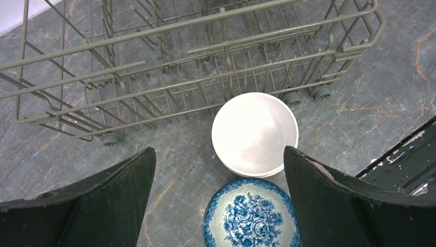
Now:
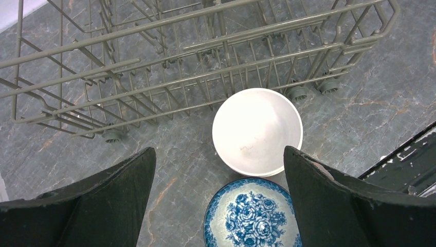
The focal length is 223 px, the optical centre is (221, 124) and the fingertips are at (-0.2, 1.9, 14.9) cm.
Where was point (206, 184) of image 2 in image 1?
[204, 187]
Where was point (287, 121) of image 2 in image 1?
[283, 125]
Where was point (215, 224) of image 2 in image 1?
[214, 224]
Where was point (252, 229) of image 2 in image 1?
[249, 230]
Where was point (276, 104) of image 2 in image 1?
[273, 108]
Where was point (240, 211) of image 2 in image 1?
[238, 212]
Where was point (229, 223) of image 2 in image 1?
[227, 224]
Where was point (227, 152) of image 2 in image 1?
[226, 154]
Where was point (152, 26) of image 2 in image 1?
[155, 32]
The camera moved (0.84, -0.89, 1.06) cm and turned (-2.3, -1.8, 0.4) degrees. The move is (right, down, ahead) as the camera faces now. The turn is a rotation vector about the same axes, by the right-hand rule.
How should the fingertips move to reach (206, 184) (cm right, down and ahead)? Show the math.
In image 1: (204, 187)
Lens distortion: small
Corrected for the turn = (204, 187) rotated by (2.3, 1.8, -0.4) degrees = (212, 177)
Shift in y = 177 - 184 = -7 px, too small to triangulate
Depth ≈ 37.2 cm
Right of the camera = (x - centre x) × depth / focal length = (206 - 221) × 37.2 / 223 = -2.5 cm
Down from the camera = (y - centre y) × depth / focal length = (184 - 124) × 37.2 / 223 = 10.0 cm
From the fingertips = (right, down, depth) - fingertips = (-2.5, 10.0, 37.2) - (-0.2, 1.9, 14.9) = (-2.3, 8.1, 22.3) cm
Would closing now pinch that exact spot? no
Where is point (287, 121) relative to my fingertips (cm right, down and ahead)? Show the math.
In image 1: (283, 125)
Lens distortion: small
Corrected for the turn = (283, 125) rotated by (2.3, 1.8, -0.4) degrees = (291, 116)
Shift in y = 116 - 121 = -5 px, too small to triangulate
Depth ≈ 29.0 cm
Right of the camera = (x - centre x) × depth / focal length = (287 - 221) × 29.0 / 223 = 8.6 cm
Down from the camera = (y - centre y) × depth / focal length = (121 - 124) × 29.0 / 223 = -0.4 cm
From the fingertips = (right, down, depth) - fingertips = (8.6, -0.4, 29.0) - (-0.2, 1.9, 14.9) = (8.8, -2.3, 14.1) cm
Would closing now pinch that exact spot? no
